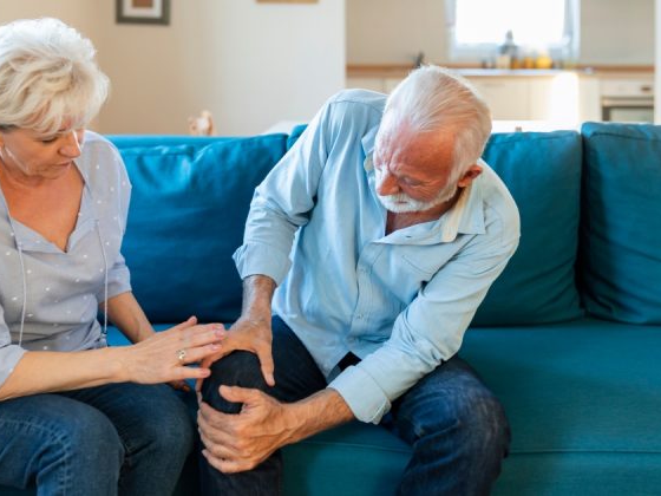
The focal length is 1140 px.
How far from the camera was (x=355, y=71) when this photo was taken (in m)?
8.06

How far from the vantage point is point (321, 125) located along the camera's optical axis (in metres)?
2.21

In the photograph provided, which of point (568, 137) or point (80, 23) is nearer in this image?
point (568, 137)

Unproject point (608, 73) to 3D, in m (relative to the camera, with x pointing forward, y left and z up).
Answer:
(7.91, -1.94, 1.21)

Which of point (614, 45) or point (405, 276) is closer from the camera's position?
point (405, 276)

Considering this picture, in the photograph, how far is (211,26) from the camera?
237 inches

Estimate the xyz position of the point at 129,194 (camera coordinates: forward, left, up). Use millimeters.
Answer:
(2152, 377, 101)

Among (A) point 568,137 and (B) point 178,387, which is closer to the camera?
(B) point 178,387

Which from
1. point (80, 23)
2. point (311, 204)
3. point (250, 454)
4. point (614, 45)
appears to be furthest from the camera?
point (614, 45)

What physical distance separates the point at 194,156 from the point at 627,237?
100cm

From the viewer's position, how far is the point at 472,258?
2.07 meters

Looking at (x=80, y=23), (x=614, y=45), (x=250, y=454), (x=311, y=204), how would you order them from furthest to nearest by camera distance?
(x=614, y=45), (x=80, y=23), (x=311, y=204), (x=250, y=454)

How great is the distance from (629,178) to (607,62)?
19.8ft

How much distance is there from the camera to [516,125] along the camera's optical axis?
10.7ft

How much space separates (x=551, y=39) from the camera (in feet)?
27.5

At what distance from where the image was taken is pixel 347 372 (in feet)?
6.54

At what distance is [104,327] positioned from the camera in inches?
86.5

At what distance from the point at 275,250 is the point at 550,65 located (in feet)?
21.0

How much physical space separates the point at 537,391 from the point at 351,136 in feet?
1.97

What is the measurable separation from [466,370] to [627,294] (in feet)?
2.26

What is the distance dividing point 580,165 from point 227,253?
827 mm

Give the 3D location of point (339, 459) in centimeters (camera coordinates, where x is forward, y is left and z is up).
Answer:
(198, -2, -37)

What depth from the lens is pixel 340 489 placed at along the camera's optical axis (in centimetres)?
199
